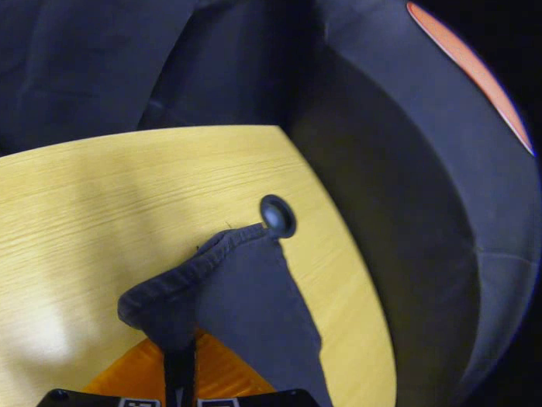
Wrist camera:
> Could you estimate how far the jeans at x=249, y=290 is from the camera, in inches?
~8.1 inches
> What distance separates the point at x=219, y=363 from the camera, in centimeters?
~9.4 centimeters
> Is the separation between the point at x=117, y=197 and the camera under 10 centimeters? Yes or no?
no
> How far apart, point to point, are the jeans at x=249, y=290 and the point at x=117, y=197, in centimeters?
~14.7 centimeters
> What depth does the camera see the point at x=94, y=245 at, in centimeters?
~14.1 centimeters
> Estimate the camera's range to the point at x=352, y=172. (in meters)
~0.345 meters
